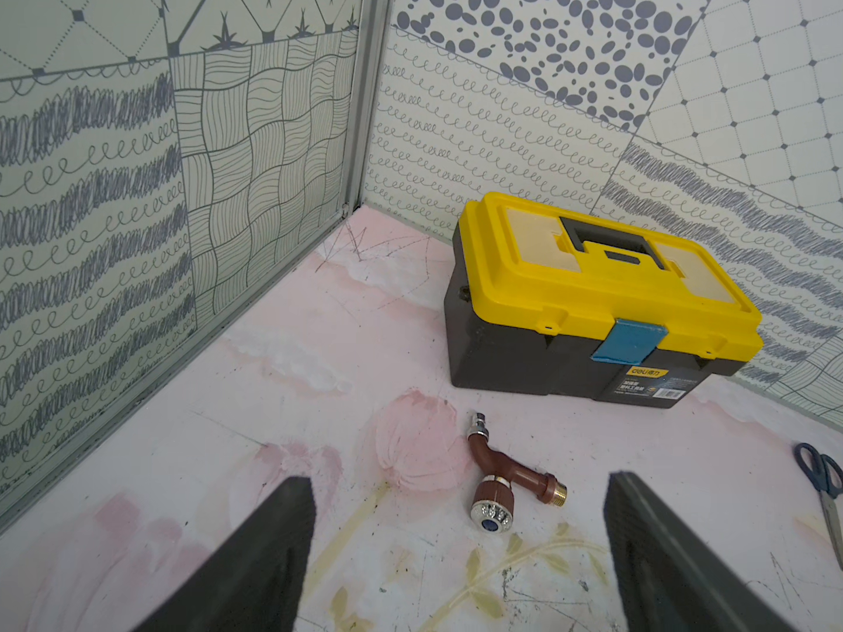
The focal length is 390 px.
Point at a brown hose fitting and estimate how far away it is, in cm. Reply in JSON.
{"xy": [492, 510], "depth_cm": 35.7}
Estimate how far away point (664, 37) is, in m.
0.49
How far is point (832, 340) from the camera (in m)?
0.62
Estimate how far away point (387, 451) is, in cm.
40.0
